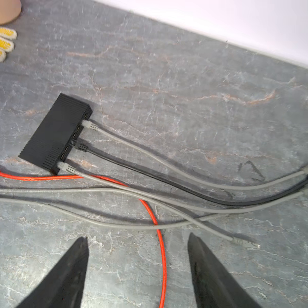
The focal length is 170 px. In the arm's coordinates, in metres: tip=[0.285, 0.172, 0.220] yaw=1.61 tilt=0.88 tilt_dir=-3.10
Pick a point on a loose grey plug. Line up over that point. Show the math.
Loose grey plug: pixel (238, 241)
Where the gripper would land: (136, 234)
Gap right in the image ≈ 0.162 m
Gap up in the image ≈ -0.010 m
Image right, in the arm's axes = (cos(yaw), sin(yaw)) = (cos(1.61), sin(1.61)) = (-0.039, 0.999)
Image up, in the arm's axes = (-sin(yaw), cos(yaw)) = (-0.999, -0.039)
Move = gap right · image right + gap up · image up = 0.162 · (-0.039, 0.999) + (-0.010) · (-0.999, -0.039) = (0.004, 0.162) m
Goal = tip + move = (0.285, 0.172) + (0.004, 0.162) = (0.289, 0.334) m
Distance to move = √(0.004² + 0.162²) = 0.162 m
Already lined up (within 0.02 m)? 0.162 ≥ 0.02, so no
